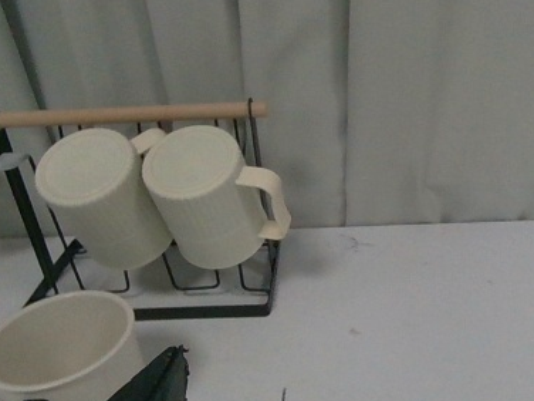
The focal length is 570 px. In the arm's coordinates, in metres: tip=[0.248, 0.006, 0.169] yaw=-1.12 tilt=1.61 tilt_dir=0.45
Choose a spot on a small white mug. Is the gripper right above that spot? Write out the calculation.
Small white mug: at (68, 350)
Spot straight below the gripper: below the image
Error right in the image ≈ -0.218 m
Error up in the image ≈ 0.239 m
Image right, in the arm's axes = (cos(yaw), sin(yaw)) = (cos(-1.12), sin(-1.12)) = (0.436, -0.900)
Image up, in the arm's axes = (-sin(yaw), cos(yaw)) = (0.900, 0.436)
Move = error right × image right + error up × image up = -0.218 × (0.436, -0.900) + 0.239 × (0.900, 0.436) = (0.120, 0.300) m
New position = tip + move = (0.248, 0.006) + (0.120, 0.300) = (0.368, 0.306) m
Length of the move = √(0.120² + 0.300²) = 0.323 m
Lined up (within 0.02 m)? 0.323 ≥ 0.02, so no
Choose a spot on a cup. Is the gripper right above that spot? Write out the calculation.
Cup: at (203, 188)
Spot straight below the gripper: below the image
Error right in the image ≈ -0.116 m
Error up in the image ≈ 0.291 m
Image right, in the arm's axes = (cos(yaw), sin(yaw)) = (cos(-1.12), sin(-1.12)) = (0.436, -0.900)
Image up, in the arm's axes = (-sin(yaw), cos(yaw)) = (0.900, 0.436)
Move = error right × image right + error up × image up = -0.116 × (0.436, -0.900) + 0.291 × (0.900, 0.436) = (0.211, 0.231) m
New position = tip + move = (0.248, 0.006) + (0.211, 0.231) = (0.459, 0.237) m
Length of the move = √(0.211² + 0.231²) = 0.313 m
Lined up (within 0.02 m)? 0.313 ≥ 0.02, so no
